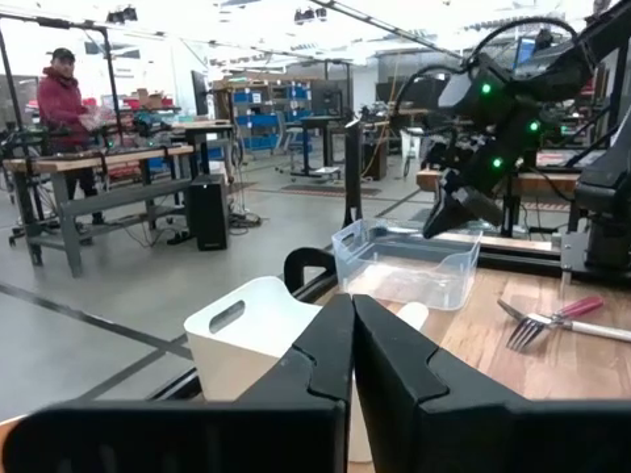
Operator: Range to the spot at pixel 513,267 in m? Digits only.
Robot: 0.68
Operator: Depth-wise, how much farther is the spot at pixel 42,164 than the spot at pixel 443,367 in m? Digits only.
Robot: 2.87
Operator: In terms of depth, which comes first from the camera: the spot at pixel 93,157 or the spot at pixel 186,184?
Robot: spot at pixel 93,157
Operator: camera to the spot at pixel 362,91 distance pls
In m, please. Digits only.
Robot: 5.59
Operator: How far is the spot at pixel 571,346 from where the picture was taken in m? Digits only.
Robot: 0.46
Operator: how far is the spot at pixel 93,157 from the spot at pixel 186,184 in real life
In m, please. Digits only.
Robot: 0.80
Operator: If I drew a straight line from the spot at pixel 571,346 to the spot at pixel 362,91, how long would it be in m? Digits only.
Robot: 5.52
